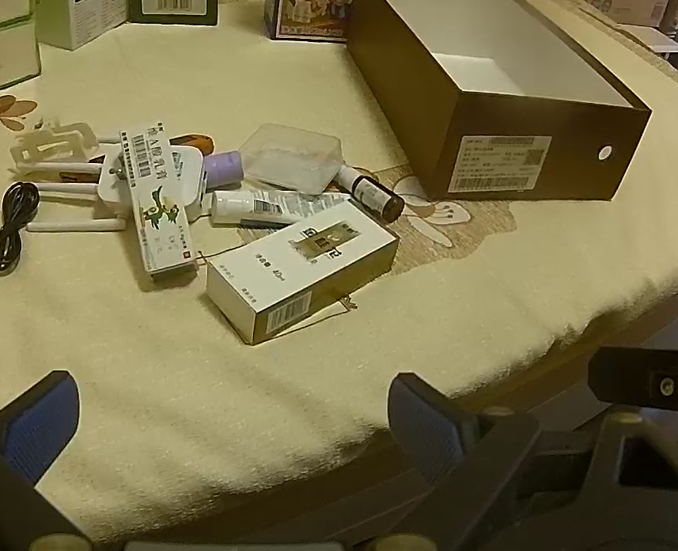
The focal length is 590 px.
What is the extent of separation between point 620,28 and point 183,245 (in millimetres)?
1162

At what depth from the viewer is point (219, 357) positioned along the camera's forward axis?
404mm

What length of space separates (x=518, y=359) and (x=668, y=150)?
20.81 inches

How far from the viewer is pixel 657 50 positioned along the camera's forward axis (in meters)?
1.307

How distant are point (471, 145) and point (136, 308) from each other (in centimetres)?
32.7

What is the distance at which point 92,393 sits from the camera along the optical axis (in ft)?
1.194

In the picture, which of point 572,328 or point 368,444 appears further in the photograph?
point 572,328

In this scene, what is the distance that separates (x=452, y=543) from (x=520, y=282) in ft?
1.542

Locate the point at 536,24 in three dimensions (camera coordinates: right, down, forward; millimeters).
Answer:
(284, -333, 729)

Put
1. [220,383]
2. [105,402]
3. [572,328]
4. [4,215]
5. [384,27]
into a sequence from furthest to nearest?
[384,27], [572,328], [4,215], [220,383], [105,402]

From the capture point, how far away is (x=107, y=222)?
18.33 inches

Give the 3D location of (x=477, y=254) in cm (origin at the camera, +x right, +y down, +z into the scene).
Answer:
(12.6, -1.8, 52.6)

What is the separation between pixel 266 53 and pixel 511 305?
472 millimetres

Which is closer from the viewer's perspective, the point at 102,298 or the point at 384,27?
the point at 102,298

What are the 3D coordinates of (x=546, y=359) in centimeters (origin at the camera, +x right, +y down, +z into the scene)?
(17.8, 7.1, 47.8)

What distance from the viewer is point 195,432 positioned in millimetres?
363

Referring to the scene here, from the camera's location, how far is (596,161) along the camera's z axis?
1.908 ft

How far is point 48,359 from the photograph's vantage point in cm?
37.4

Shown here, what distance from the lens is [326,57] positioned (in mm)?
754

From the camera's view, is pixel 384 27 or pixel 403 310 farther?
pixel 384 27

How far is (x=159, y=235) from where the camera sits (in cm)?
42.6

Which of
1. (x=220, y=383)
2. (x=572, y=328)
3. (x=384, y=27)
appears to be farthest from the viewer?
(x=384, y=27)

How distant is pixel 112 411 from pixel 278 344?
126 mm
